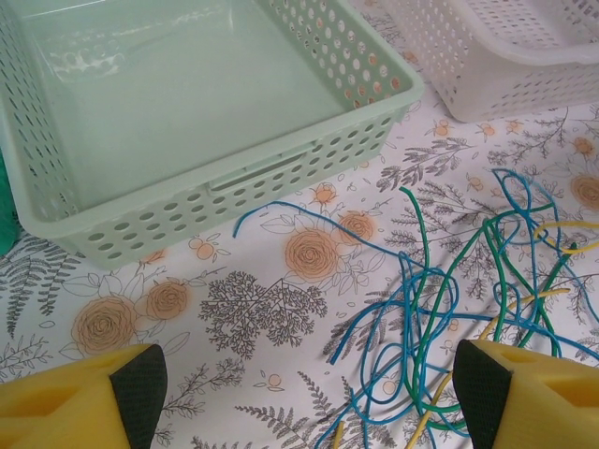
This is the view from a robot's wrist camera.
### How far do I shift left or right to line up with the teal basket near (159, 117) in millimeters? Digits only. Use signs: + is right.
-129

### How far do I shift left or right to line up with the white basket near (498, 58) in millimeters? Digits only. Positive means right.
130

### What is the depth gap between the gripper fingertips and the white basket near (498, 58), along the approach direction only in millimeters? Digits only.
200

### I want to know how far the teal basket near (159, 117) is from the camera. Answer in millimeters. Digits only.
320

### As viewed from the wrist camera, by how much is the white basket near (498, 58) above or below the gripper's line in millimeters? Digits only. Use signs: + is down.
-67

